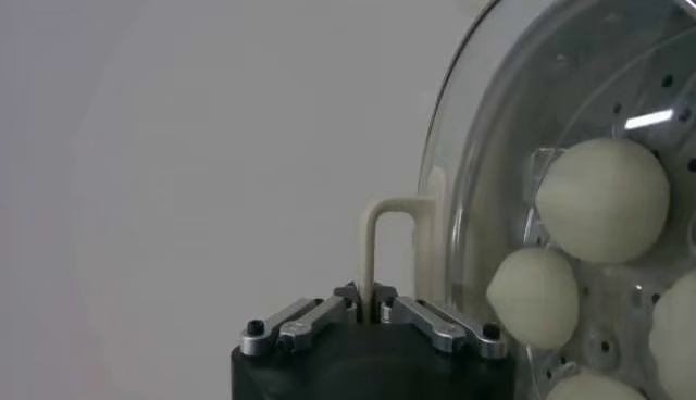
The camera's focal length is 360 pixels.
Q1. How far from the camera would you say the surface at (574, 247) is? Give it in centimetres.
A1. 21.4 centimetres

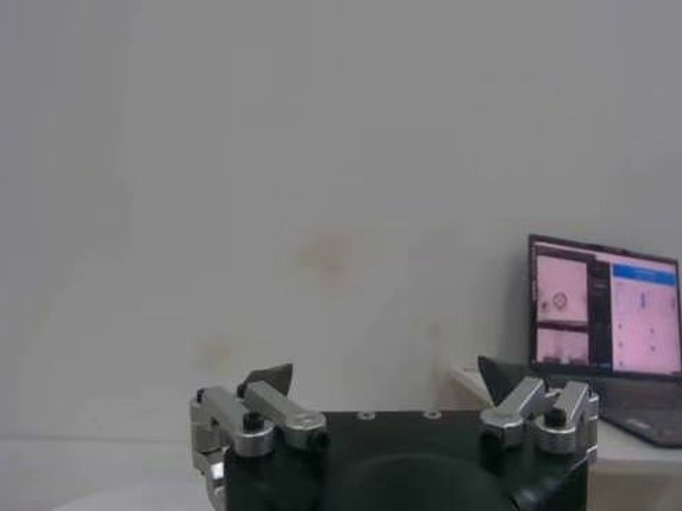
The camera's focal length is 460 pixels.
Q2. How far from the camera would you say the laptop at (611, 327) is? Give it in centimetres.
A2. 78.4 centimetres

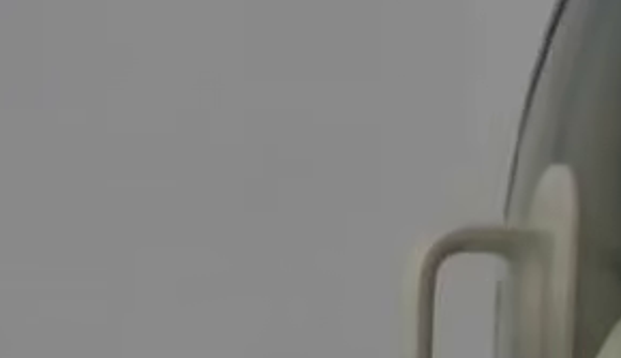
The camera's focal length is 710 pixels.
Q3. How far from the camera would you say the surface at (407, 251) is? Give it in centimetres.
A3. 52.4 centimetres

